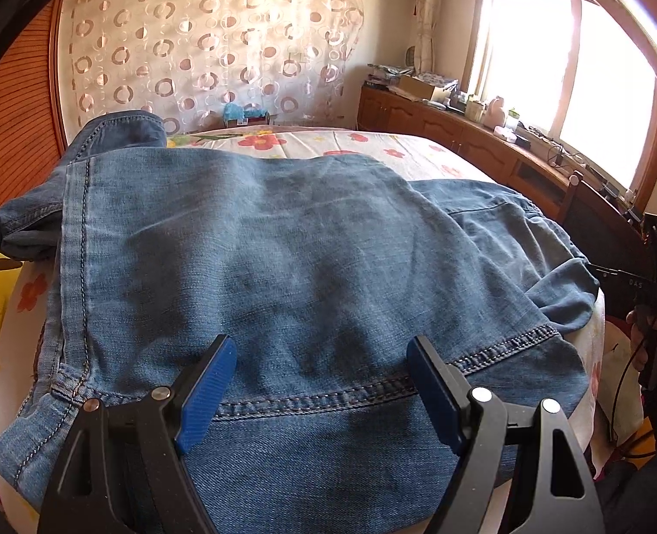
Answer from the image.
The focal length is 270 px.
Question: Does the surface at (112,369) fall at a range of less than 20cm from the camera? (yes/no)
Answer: Yes.

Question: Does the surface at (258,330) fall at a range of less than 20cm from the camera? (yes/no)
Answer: Yes.

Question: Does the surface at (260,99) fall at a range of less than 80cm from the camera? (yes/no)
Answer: No.

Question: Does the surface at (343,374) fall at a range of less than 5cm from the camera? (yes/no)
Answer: No.

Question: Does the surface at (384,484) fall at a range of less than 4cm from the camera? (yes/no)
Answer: No.

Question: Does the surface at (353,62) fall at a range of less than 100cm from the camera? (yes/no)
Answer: No.

